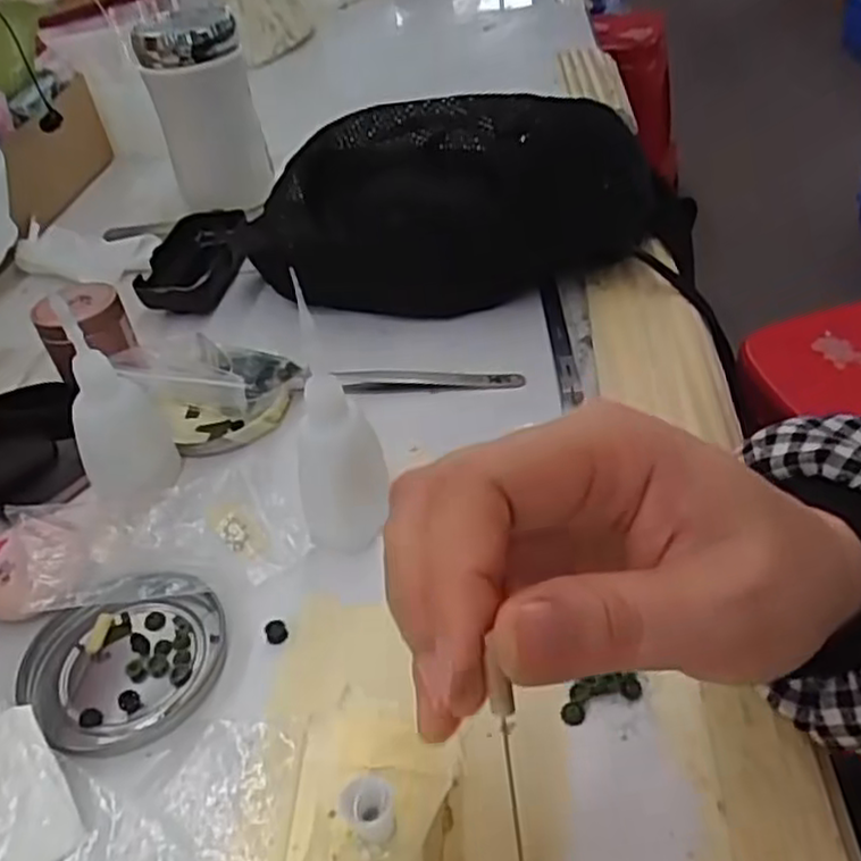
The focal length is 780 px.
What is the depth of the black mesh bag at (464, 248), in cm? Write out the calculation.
Endpoints: (132, 282), (740, 400)
True size ≈ 39.2 cm
Size in the image = √((740 − 132)² + (400 − 282)²) = 619 px
Depth = focal length × true size ÷ size in the image = 780 × 39.2 ÷ 619 = 49.4 cm
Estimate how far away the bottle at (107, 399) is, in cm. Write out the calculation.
Endpoints: (58, 294), (135, 498)
True size ≈ 9.8 cm
Size in the image = √((135 − 58)² + (498 − 294)²) = 218 px
Depth = focal length × true size ÷ size in the image = 780 × 9.8 ÷ 218 = 35.1 cm
